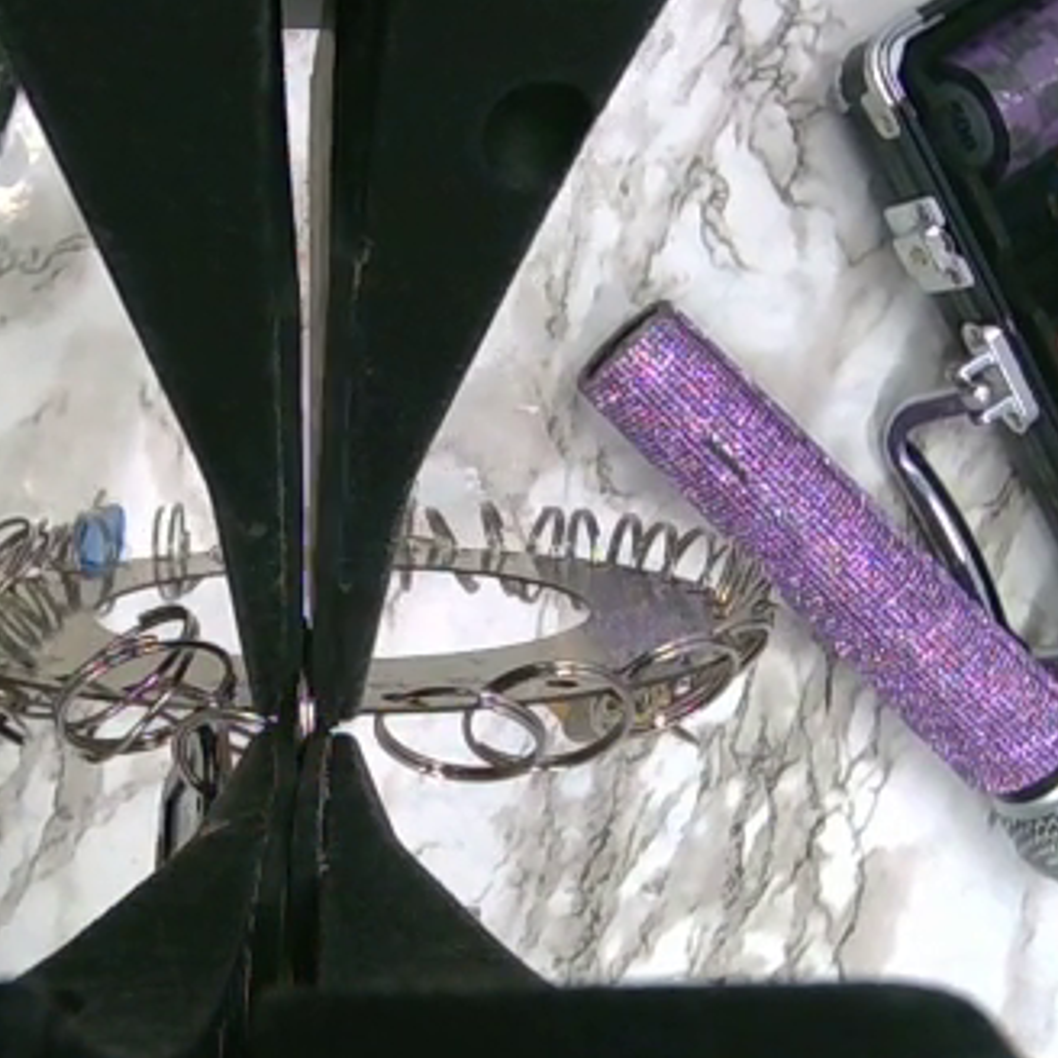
[INFO] the purple glittery tube @ (885, 608) est. width: 0.036 m
[INFO] longest extent of the purple glittery tube @ (885, 608): 0.187 m
